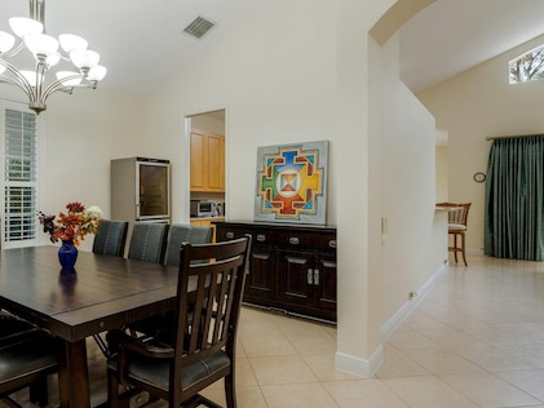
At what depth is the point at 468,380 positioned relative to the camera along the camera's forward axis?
8.61 feet

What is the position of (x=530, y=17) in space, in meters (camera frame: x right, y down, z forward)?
(3.74, -2.74, 5.86)

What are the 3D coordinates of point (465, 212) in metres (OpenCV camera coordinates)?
(3.65, 0.16, 7.52)

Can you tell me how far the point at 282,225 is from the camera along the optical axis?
3.79 metres

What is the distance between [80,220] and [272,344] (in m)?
1.81

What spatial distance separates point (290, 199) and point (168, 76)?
2.54 m

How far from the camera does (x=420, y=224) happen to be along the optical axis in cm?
455

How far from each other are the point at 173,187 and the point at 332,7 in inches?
116

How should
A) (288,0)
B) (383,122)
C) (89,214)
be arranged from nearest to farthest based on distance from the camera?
(89,214)
(383,122)
(288,0)

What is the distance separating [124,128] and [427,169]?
4139mm

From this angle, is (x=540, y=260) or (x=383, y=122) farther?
(x=540, y=260)

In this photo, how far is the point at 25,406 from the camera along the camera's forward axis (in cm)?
203

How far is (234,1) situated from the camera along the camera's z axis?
402 cm

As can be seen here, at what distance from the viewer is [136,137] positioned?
5.27 metres

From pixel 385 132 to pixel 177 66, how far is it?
120 inches

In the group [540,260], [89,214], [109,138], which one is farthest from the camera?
[540,260]

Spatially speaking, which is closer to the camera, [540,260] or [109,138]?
[109,138]

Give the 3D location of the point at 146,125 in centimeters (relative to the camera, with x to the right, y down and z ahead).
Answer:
(-188, -117, 532)

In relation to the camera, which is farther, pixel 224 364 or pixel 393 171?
pixel 393 171

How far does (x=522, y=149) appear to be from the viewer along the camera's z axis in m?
7.38

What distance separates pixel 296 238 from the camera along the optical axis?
3.59 metres

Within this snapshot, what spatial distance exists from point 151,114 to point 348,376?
14.1 ft

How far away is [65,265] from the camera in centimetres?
233
